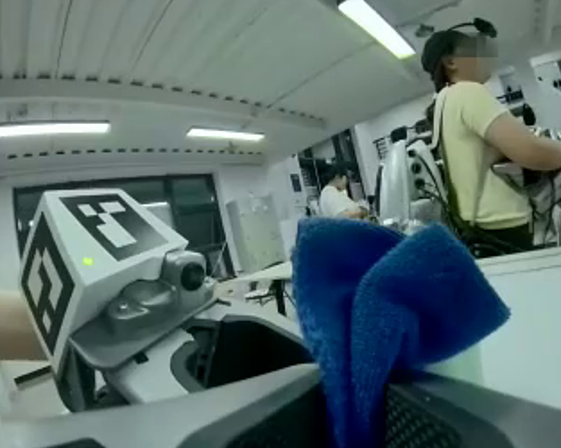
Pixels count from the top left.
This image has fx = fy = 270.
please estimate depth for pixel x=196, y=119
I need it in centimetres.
The depth is 395.7 centimetres.

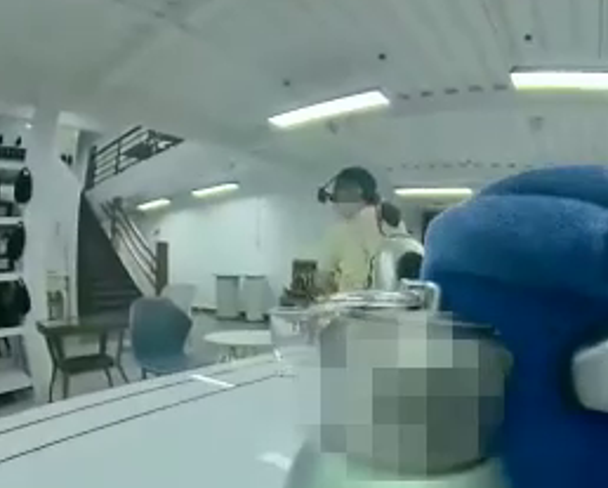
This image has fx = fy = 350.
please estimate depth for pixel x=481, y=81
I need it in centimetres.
The depth is 298.5 centimetres.

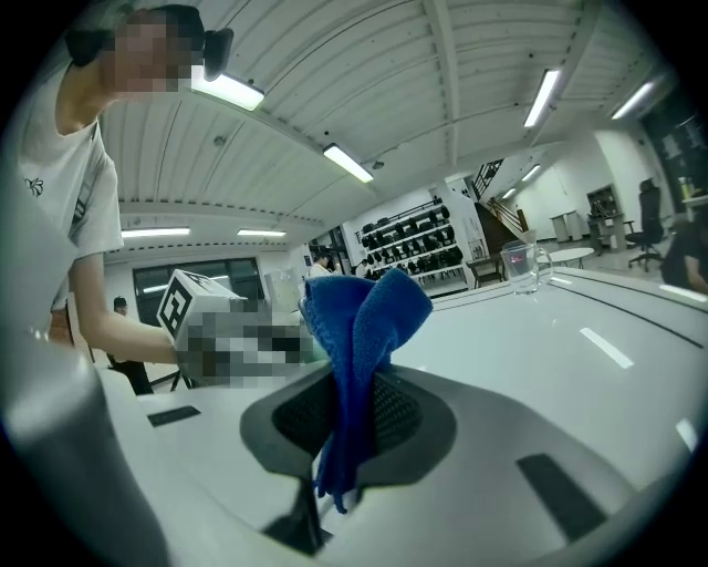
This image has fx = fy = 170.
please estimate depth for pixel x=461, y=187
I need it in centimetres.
The depth is 726.7 centimetres.

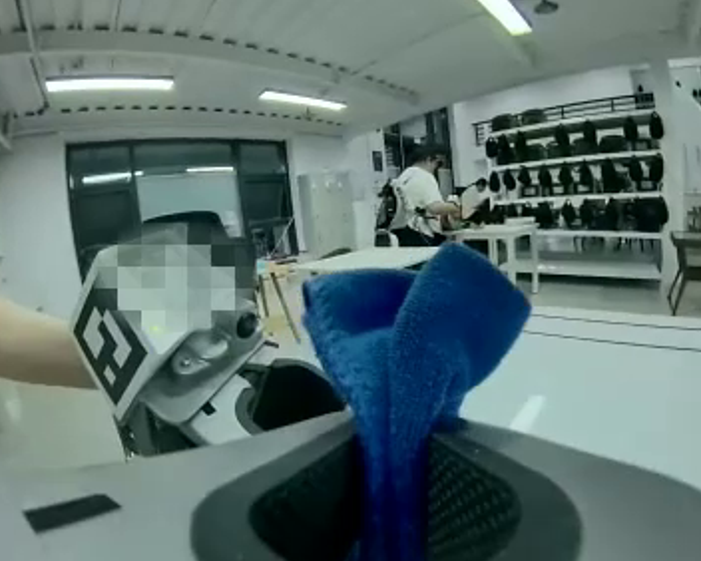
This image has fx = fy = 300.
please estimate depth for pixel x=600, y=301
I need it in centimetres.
The depth is 229.2 centimetres.

